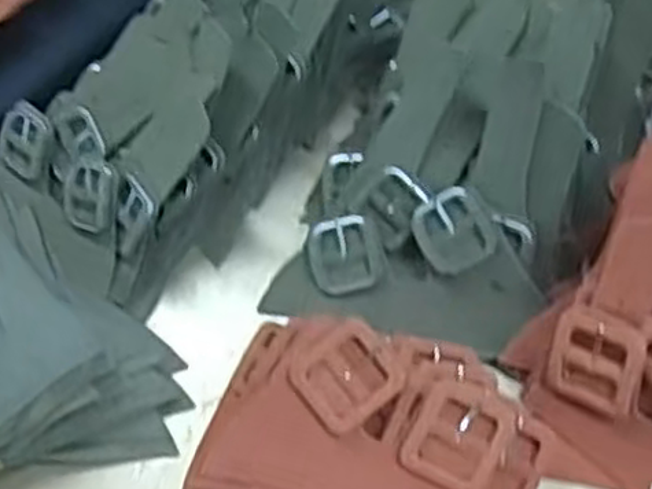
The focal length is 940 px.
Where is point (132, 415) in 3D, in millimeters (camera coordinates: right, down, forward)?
(-116, 102, 555)

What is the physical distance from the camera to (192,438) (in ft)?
1.844

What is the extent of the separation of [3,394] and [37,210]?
142 millimetres

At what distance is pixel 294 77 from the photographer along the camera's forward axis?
630 millimetres

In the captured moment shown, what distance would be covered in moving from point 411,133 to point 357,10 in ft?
0.462

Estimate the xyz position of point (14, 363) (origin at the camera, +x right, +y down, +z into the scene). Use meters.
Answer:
(-0.186, 0.071, 0.549)

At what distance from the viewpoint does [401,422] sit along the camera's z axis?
504mm

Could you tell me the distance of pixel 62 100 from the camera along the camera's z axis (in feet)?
2.069

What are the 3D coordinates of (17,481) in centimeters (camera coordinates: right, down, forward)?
(-18.2, 13.9, 54.1)

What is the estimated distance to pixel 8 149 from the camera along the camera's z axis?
0.632 meters

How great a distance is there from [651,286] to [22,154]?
406 millimetres

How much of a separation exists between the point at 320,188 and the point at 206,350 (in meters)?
0.132

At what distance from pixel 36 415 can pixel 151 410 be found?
68mm

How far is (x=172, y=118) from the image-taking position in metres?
0.596

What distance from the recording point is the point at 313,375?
1.667 ft

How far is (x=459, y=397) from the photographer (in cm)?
49.5

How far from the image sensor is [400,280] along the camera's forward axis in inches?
23.00

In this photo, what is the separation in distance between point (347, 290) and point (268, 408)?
0.104 m
